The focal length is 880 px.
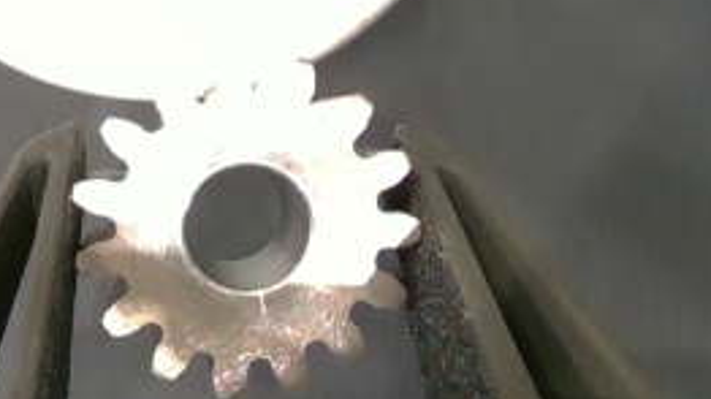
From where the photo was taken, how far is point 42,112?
7.03 inches

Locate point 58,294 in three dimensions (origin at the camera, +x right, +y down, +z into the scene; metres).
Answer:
(-0.031, 0.010, 0.087)

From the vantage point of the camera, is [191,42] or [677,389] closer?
[191,42]

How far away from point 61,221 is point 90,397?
4.02 inches

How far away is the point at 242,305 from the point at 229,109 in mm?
23

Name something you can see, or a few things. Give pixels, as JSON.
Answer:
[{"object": "held gear", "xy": [245, 229]}]

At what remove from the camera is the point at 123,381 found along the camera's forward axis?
18.6cm

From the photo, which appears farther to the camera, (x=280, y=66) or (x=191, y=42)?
(x=191, y=42)

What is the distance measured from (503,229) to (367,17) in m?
0.091

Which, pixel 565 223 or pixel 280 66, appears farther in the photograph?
pixel 565 223

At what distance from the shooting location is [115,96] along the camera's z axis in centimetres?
17.9

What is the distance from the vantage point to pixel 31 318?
81 mm

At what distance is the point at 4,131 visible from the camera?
0.582 feet

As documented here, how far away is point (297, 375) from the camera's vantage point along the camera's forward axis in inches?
4.21

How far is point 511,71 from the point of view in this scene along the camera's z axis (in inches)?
7.78

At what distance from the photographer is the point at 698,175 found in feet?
0.679

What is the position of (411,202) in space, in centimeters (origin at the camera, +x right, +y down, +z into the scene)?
(0.6, 0.0, 11.1)
